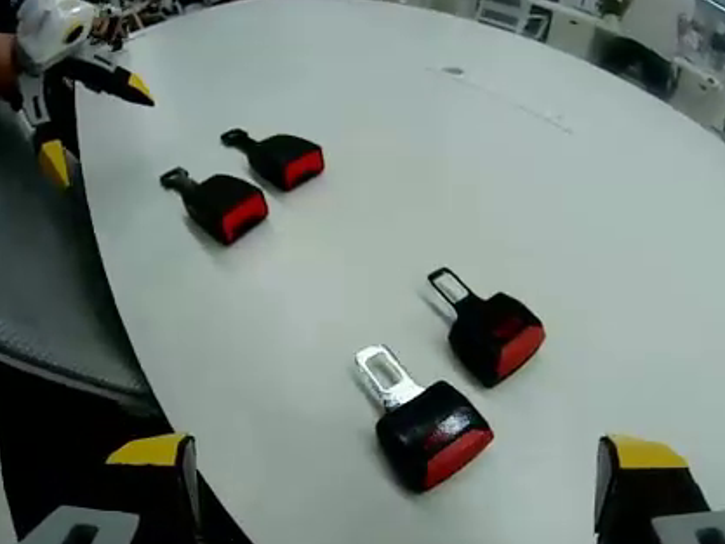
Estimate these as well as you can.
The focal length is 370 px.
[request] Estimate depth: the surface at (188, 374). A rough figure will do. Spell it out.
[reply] Twenty-one centimetres
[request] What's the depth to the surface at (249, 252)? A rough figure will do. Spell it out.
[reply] Twenty-nine centimetres
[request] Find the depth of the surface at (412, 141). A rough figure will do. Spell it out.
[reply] Forty-one centimetres
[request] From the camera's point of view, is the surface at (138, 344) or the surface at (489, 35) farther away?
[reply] The surface at (489, 35)
